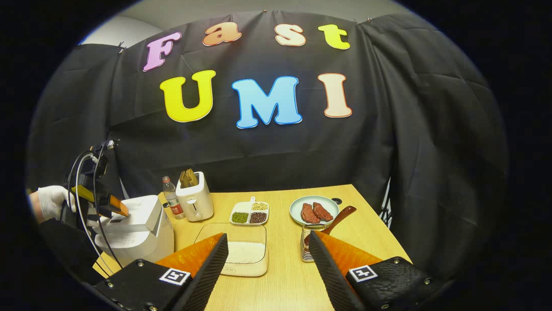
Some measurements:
So how far away from us is the toaster near 194,200 in this picture in centimetres? No need to be exact.
53 centimeters
Need depth of the spot at 191,127 from the camera. (Unit: centimetres) No need to be exact.
78 centimeters
how far away is the wooden spoon near 340,217 from the camera in this shot
(Unit: centimetres) No need to be exact.
38 centimeters
Which sits in front relative to the camera, the spot at 325,192 or the bottle near 170,205?
the bottle near 170,205
Where along the depth axis is the spot at 190,84, counting from the camera in centimetres? No need to be exact.
72 centimeters
Guess how far the spot at 387,79 is from the lens. (Unit: centimetres) No need to be exact.
74 centimeters
camera to the spot at 195,170 distance pls
(Unit: centimetres) No need to be exact.
84 centimeters
If you stretched a string from the toaster near 194,200 straight to the wooden spoon near 340,217, how long would it be in centimetres? No need to be exact.
50 centimeters
